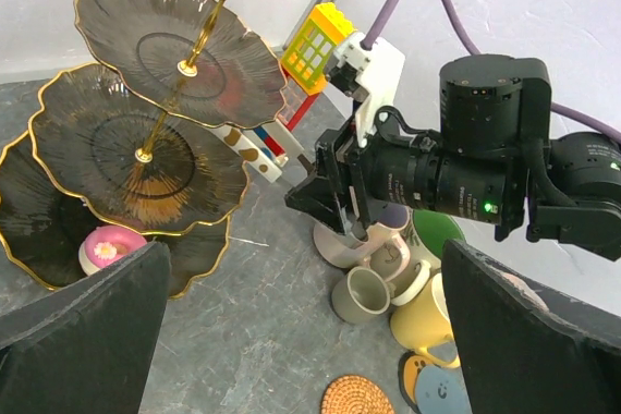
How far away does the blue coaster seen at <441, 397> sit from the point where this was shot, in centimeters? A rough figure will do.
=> Somewhere near 63 centimeters.
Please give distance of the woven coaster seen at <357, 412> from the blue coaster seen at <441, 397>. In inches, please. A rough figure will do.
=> 6 inches
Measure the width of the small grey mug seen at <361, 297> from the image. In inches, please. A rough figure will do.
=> Best guess: 3 inches.
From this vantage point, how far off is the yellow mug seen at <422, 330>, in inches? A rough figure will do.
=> Roughly 24 inches from the viewpoint.
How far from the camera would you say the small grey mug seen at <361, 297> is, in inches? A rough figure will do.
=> 25 inches or so.
